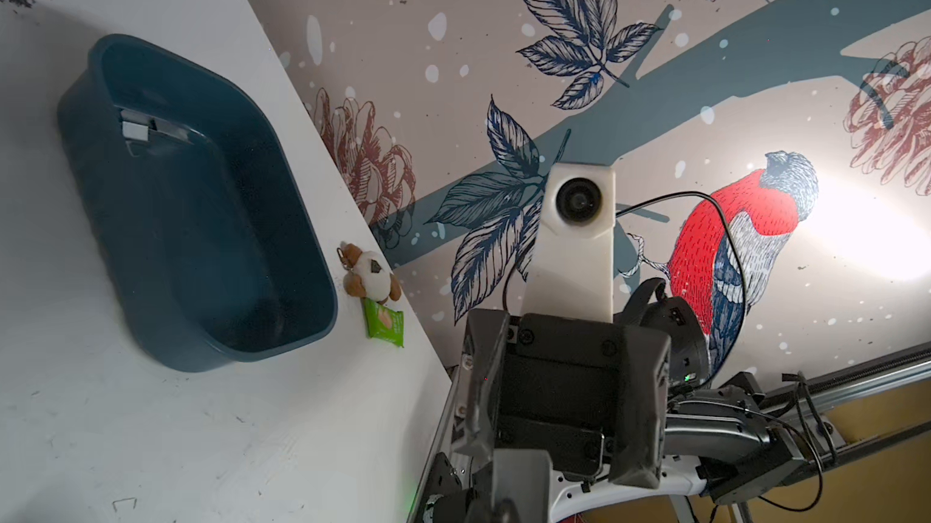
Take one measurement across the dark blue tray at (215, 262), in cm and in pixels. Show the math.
Physical size ≈ 17.0 cm
Edge pixels: (94, 231), (285, 160)
Size in pixels = √((285 - 94)² + (231 - 160)²) = 204 px
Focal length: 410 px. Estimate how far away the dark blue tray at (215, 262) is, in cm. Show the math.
Depth = focal length × physical size / size in pixels = 410 × 17.0 / 204 = 34.2 cm
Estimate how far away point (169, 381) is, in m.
0.303
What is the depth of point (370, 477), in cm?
46.4
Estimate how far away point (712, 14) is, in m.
0.552
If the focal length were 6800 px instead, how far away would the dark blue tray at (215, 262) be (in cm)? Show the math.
Depth = focal length × physical size / size in pixels = 6800 × 17.0 / 204 = 566.7 cm
